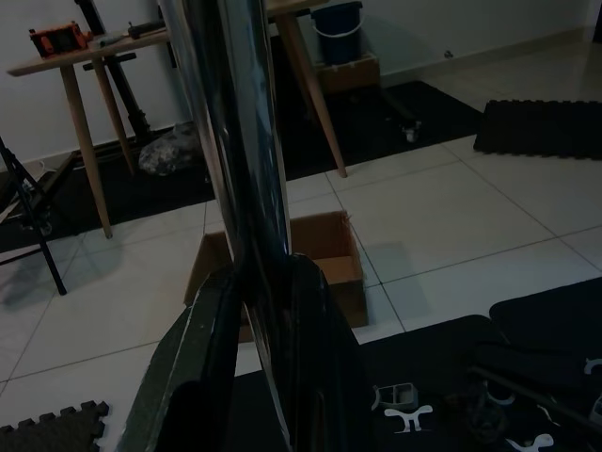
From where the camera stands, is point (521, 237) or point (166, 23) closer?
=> Point (166, 23)
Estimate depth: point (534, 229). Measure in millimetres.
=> Roughly 1179 mm
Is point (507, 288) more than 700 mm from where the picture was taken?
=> Yep
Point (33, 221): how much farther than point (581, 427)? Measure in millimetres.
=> Roughly 617 mm
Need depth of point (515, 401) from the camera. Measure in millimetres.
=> Roughly 781 mm
